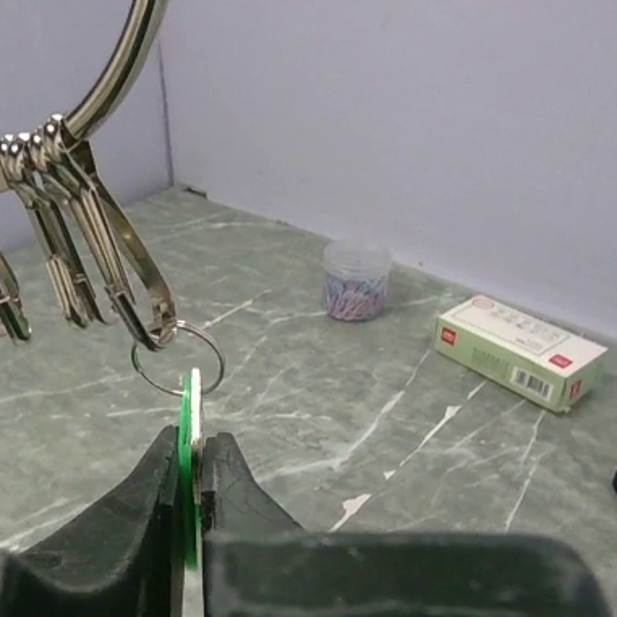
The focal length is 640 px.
- Along its longest axis, how long is the pale green box at [544, 363]? (Unit: cm) Tell me briefly.
- I'd guess 12.1 centimeters.
